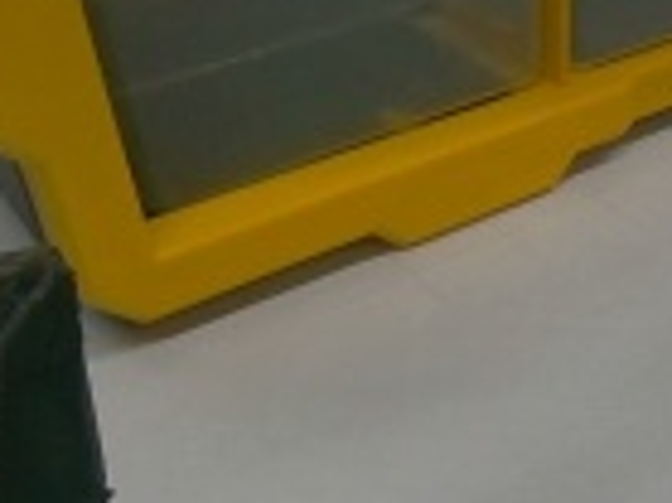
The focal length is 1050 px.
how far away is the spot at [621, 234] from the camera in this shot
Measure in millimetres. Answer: 273 millimetres
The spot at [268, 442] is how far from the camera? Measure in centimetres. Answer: 22.3 centimetres
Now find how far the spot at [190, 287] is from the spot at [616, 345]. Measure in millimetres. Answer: 98 millimetres
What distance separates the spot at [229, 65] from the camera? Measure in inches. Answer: 9.6 inches
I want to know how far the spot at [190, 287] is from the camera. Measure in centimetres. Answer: 25.1 centimetres
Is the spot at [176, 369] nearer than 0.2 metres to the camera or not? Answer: no
